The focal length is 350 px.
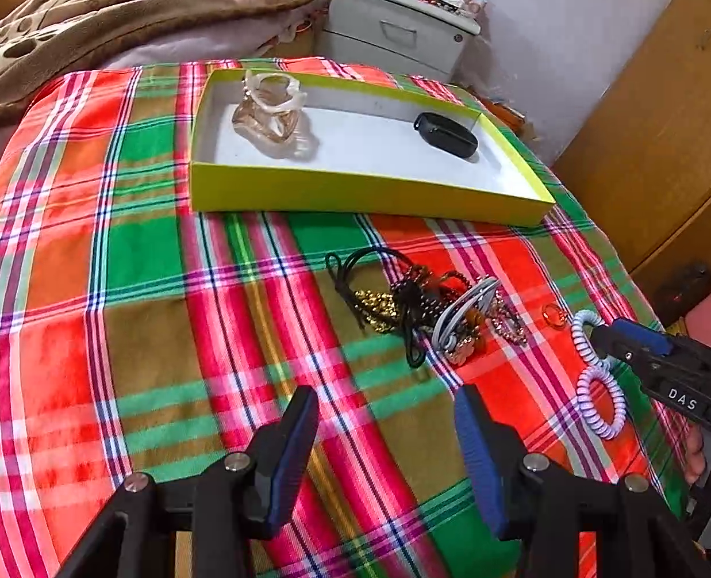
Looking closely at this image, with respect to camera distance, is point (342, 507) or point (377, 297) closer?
point (342, 507)

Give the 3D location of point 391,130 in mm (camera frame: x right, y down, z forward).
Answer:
(31, -149, 307)

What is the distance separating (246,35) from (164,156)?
52.3 centimetres

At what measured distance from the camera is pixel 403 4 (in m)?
0.684

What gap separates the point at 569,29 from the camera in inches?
34.68

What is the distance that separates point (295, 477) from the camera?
8.2 centimetres

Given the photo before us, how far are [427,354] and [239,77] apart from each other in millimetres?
264

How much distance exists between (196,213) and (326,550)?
0.184 meters

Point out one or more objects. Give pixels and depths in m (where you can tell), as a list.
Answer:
- yellow-green box (333, 191): 0.201 m
- brown blanket (75, 10)
- plaid cloth (103, 309): 0.138 m
- gold ring (553, 315)
- black band (445, 134)
- wooden wardrobe (707, 108)

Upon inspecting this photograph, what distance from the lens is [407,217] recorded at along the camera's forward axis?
0.240m

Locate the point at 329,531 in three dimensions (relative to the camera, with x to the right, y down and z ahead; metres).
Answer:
(-0.012, 0.096, 0.116)

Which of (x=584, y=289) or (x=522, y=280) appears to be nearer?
(x=522, y=280)

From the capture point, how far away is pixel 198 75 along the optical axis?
0.280 meters

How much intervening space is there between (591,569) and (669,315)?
3.208ft

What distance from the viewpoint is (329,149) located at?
257 mm

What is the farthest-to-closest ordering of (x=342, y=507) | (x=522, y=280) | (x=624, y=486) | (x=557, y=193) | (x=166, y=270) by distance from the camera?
(x=557, y=193)
(x=522, y=280)
(x=166, y=270)
(x=342, y=507)
(x=624, y=486)

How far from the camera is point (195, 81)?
27.0 cm

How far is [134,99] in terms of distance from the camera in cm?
23.6
